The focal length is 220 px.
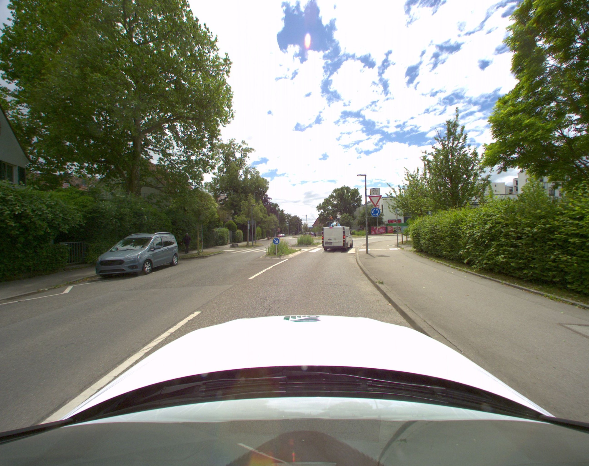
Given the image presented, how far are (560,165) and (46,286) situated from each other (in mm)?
16239

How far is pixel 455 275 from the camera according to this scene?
6607 mm

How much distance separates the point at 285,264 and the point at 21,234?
931 cm

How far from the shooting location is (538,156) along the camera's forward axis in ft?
22.2

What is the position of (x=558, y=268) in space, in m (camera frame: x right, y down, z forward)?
(5.51, 0.78, 4.68)

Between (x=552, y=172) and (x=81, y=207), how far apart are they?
59.7 ft

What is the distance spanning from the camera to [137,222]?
1347 cm

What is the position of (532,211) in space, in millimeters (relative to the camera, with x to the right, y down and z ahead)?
(5262, -446, 4956)

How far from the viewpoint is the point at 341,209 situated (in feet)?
248

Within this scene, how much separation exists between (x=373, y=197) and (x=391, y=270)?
7.34m

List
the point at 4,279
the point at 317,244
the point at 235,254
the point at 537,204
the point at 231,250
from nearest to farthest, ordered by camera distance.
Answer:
the point at 537,204 < the point at 4,279 < the point at 235,254 < the point at 231,250 < the point at 317,244

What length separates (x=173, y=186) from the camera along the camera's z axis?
20.7 meters

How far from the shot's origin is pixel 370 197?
1423 centimetres

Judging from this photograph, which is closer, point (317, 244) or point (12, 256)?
point (12, 256)

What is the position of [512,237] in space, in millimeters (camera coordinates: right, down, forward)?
(5519, 148, 5693)

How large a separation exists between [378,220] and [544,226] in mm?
52166

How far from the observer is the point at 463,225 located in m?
7.78

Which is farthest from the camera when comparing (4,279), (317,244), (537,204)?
(317,244)

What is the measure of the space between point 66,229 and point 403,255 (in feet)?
50.5

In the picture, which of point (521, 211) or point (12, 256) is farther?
point (12, 256)

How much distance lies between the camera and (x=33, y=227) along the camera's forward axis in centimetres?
791

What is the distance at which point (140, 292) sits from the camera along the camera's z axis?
6145 millimetres

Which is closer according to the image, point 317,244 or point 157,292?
point 157,292
